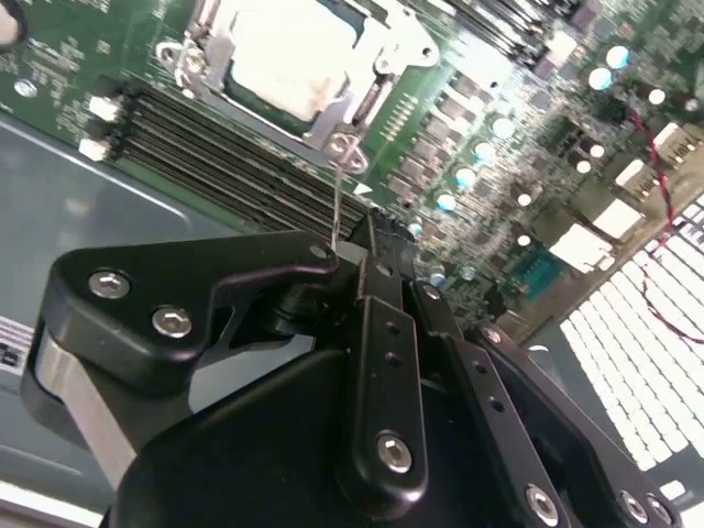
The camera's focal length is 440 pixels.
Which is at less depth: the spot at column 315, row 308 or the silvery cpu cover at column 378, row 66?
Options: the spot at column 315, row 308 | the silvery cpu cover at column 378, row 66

the spot at column 315, row 308

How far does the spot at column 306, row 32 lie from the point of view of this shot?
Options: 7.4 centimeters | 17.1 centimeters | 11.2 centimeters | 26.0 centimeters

17.1 centimeters

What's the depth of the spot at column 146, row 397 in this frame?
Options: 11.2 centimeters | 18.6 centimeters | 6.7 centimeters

6.7 centimeters

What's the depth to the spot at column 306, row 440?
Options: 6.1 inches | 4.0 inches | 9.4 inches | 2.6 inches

2.6 inches

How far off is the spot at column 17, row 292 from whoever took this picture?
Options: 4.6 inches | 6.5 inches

6.5 inches

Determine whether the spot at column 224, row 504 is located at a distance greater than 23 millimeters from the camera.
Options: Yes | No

Yes

